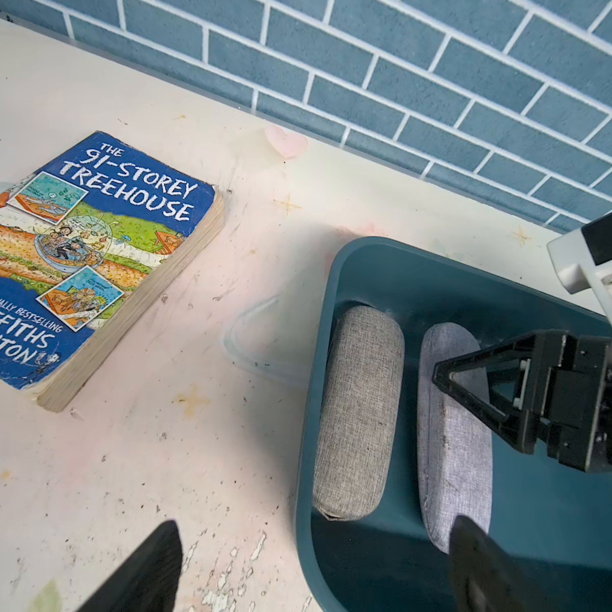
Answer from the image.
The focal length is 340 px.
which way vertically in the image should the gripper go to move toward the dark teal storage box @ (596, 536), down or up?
down
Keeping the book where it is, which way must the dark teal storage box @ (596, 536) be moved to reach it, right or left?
left
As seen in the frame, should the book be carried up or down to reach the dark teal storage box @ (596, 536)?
down
